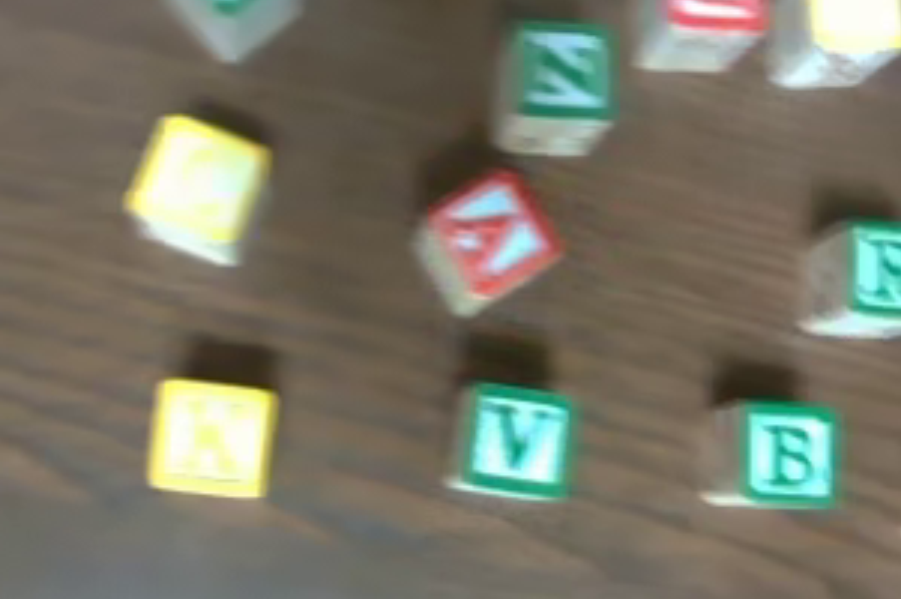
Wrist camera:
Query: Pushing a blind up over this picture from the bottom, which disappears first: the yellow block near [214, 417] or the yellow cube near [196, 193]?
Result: the yellow block
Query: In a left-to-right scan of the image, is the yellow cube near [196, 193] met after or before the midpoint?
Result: before
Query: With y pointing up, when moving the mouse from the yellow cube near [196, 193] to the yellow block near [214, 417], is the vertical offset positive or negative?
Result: negative
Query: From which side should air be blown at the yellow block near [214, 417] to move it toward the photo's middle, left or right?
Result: left
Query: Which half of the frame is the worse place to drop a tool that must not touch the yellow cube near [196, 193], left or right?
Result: left
